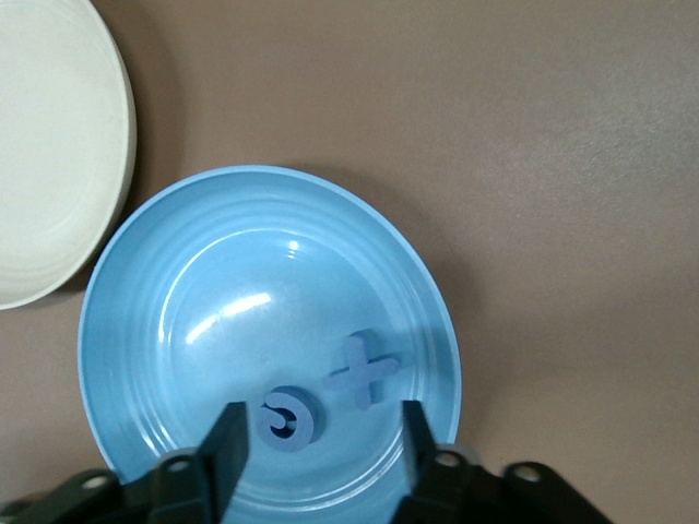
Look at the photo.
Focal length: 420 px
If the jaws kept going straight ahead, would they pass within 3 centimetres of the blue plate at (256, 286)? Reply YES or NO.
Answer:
NO.
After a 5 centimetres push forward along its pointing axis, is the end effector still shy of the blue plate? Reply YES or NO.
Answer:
YES.
